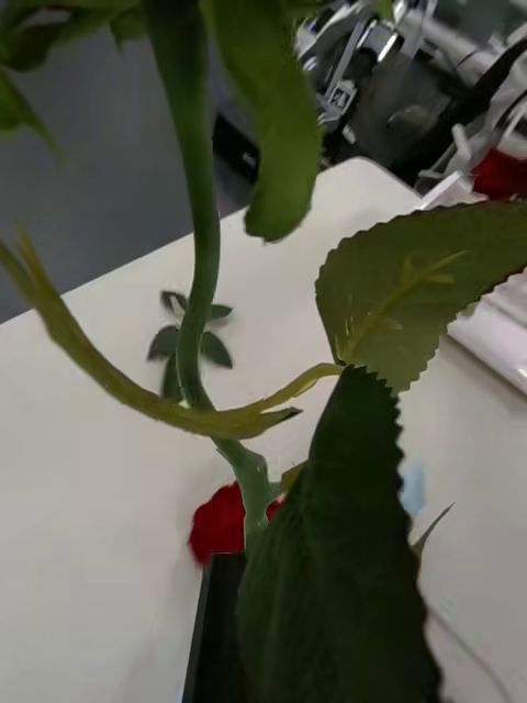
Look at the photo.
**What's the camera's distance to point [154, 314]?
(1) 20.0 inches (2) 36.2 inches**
1

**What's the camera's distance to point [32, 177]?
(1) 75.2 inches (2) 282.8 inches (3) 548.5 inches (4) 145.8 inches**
1

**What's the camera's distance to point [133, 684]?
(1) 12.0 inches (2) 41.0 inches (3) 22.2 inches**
1

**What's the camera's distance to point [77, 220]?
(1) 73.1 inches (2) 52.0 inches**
1

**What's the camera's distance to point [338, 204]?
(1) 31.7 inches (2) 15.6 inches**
1

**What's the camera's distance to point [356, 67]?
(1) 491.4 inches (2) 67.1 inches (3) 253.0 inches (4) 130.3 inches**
2

